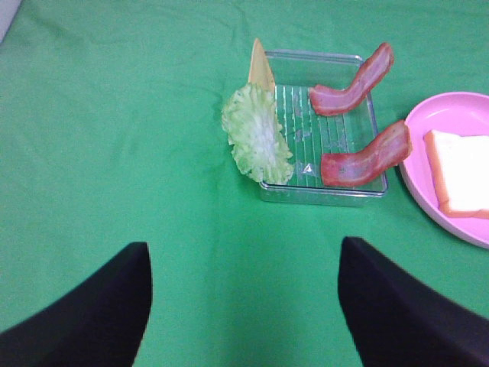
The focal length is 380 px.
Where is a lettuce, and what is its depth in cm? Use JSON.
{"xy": [260, 152], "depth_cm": 38.7}
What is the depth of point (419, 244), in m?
0.417
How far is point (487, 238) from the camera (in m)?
0.418
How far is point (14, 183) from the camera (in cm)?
40.2
